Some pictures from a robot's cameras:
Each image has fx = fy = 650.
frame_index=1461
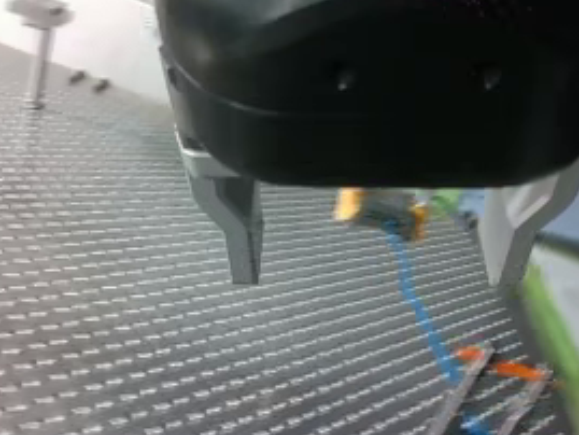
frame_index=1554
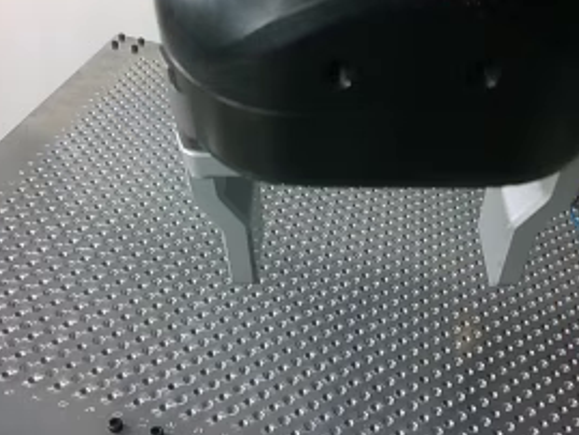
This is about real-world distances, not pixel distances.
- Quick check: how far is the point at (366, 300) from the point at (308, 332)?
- 76 millimetres
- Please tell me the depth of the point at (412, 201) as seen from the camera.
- 772 millimetres
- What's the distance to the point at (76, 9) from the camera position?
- 1541 millimetres
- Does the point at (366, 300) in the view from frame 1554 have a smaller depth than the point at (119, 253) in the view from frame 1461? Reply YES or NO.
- NO
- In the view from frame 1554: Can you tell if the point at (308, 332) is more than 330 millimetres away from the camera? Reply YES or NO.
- YES
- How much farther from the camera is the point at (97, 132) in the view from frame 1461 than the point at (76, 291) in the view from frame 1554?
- 124 millimetres
